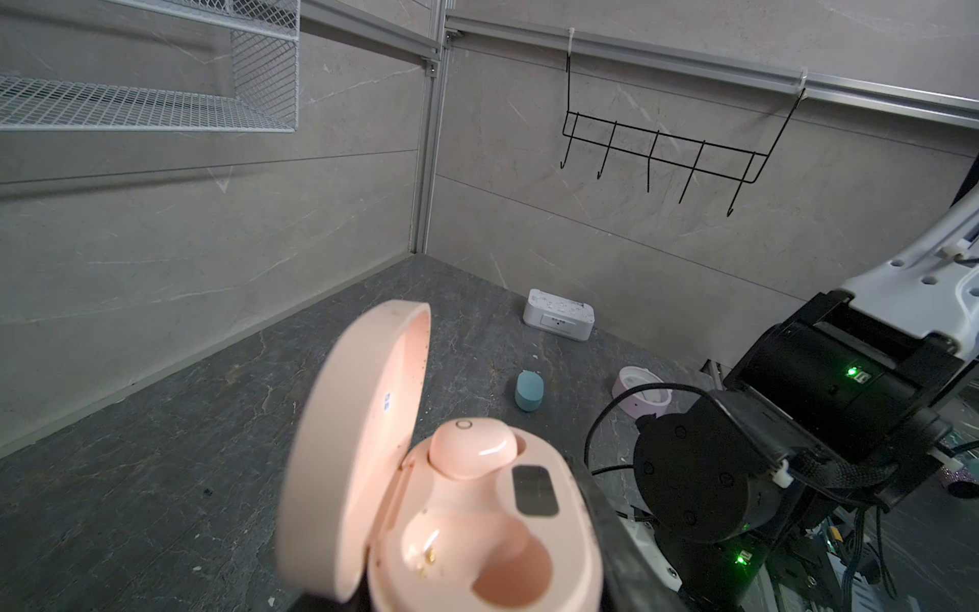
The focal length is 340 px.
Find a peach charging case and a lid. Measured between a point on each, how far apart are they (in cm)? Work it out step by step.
Peach charging case: at (457, 536), depth ≈ 6.3 cm
Lid: at (352, 442), depth ≈ 5.5 cm
Offset across the image ≈ 2.5 cm
Depth offset = 6.3 − 5.5 = 0.8 cm
Straight-line distance = √(offset across the image² + depth offset²) = √(2.5² + 0.8²) = 2.6 cm
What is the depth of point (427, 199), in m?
0.871
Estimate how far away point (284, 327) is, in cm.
54.1
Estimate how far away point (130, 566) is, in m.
0.274
